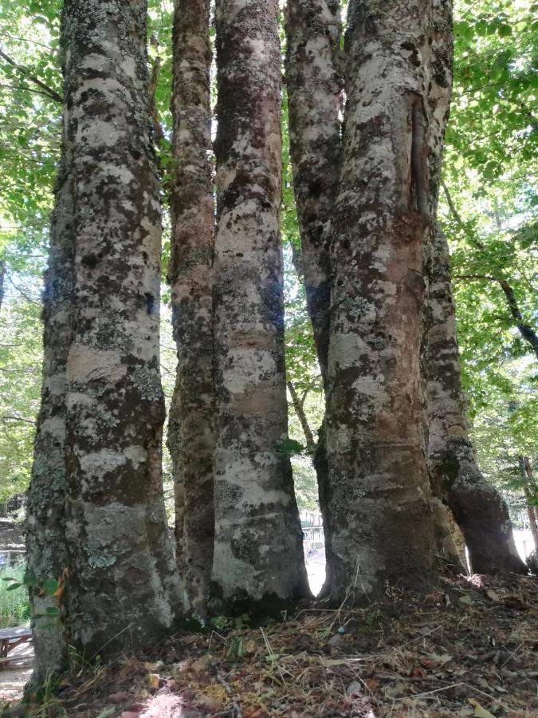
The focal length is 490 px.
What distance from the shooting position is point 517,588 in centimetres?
339

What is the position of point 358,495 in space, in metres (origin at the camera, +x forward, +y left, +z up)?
(2.79, -0.51, -0.77)

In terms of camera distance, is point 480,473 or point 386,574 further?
point 480,473

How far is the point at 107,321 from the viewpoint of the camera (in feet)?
8.98

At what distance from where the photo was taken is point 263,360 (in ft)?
11.1

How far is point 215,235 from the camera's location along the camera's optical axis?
12.2 ft

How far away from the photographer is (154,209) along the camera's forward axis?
3055 mm

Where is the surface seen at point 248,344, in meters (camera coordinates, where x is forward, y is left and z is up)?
(3.36, 0.14, 0.10)

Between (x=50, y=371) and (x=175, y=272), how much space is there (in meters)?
2.42

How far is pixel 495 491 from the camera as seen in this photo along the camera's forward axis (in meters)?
4.40

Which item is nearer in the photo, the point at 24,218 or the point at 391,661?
the point at 391,661

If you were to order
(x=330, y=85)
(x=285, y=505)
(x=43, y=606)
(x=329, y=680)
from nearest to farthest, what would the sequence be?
(x=329, y=680) → (x=43, y=606) → (x=285, y=505) → (x=330, y=85)

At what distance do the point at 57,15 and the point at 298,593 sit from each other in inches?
288

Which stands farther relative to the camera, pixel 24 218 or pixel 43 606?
pixel 24 218

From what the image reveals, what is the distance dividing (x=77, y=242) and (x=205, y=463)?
7.81 ft

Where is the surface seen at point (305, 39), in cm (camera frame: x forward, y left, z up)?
(418, -31, 271)

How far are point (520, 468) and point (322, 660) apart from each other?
38.6 ft

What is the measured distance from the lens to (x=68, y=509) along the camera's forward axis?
259 cm

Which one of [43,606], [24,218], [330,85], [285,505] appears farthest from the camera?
[24,218]

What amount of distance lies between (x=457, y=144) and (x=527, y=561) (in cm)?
682

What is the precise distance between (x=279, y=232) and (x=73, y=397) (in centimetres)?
196

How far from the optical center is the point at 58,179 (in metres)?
3.42

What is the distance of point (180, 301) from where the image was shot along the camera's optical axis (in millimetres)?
5062
